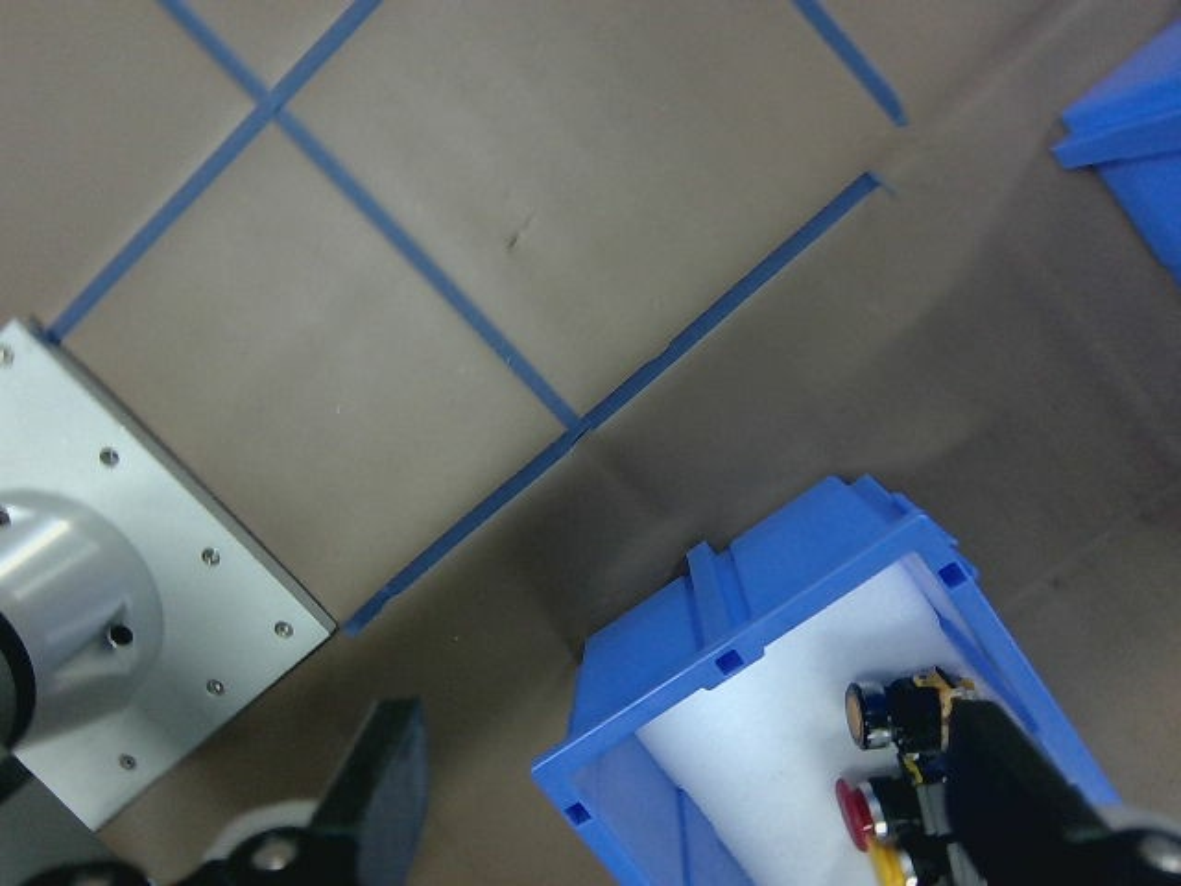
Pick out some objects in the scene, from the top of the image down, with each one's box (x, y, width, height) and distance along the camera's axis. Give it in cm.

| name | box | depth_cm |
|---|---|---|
| blue plastic bin | [1054, 20, 127, 262] | 37.4 |
| blue plastic bin | [533, 478, 585, 408] | 38.1 |

